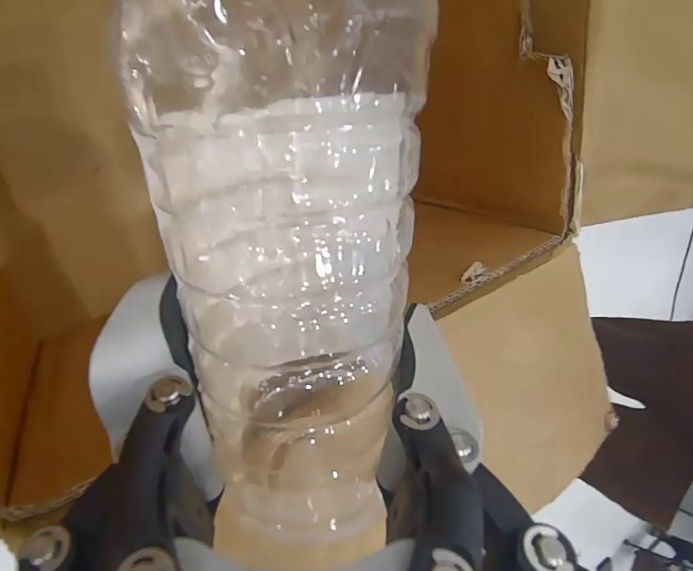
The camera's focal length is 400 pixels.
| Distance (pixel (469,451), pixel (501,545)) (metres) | 0.02 |
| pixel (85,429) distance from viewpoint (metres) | 0.16 |
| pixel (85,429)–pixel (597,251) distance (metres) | 1.98 |
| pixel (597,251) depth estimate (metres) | 1.76 |
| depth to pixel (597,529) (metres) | 2.28 |
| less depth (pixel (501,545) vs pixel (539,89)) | pixel (501,545) |
